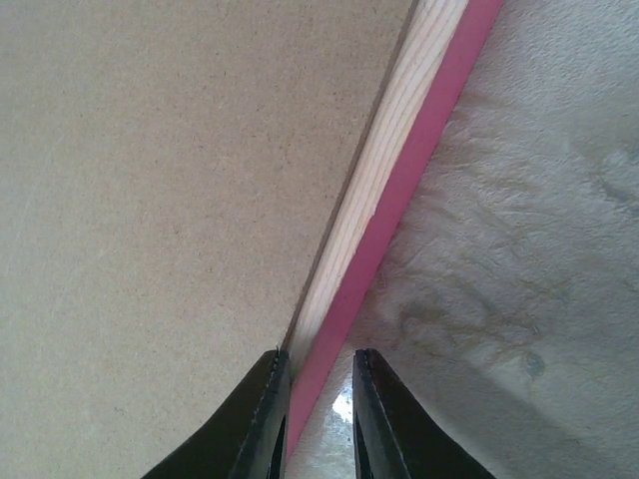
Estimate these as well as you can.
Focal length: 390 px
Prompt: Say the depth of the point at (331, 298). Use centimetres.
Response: ~9.7 centimetres.

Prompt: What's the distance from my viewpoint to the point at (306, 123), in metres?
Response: ~0.119 metres.

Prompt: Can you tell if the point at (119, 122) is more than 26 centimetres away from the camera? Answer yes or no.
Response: No.

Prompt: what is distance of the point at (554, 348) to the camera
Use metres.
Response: ~0.084 metres.

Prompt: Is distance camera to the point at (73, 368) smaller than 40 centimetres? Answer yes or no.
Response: Yes.

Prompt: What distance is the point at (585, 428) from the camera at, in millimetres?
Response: ~81 millimetres.

